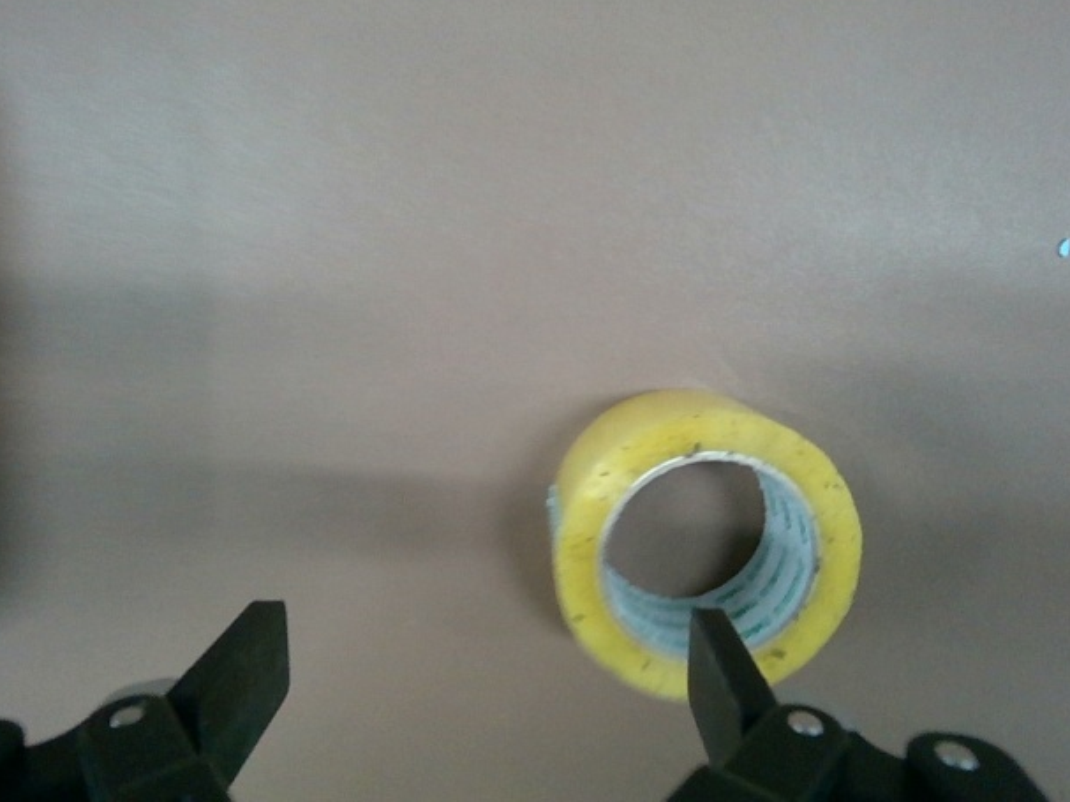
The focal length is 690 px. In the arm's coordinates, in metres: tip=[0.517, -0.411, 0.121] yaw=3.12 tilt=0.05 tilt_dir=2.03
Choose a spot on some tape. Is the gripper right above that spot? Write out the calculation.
Tape: pixel (787, 600)
Spot straight below the gripper: (501, 498)
Offset right in the image ~ 0.108 m
Offset up in the image ~ -0.032 m
Image right, in the arm's axes = (cos(yaw), sin(yaw)) = (cos(3.12), sin(3.12)) = (-1.000, 0.022)
Image up, in the arm's axes = (-sin(yaw), cos(yaw)) = (-0.022, -1.000)
Move = offset right * image right + offset up * image up = 0.108 * (-1.000, 0.022) + (-0.032) * (-0.022, -1.000) = (-0.107, 0.034) m
Target = tip + move = (0.517, -0.411) + (-0.107, 0.034) = (0.410, -0.377) m
Length of the move = sqrt((-0.107)**2 + 0.034**2) = 0.112 m
Lined up (within 0.02 m)? 0.112 >= 0.02, so no
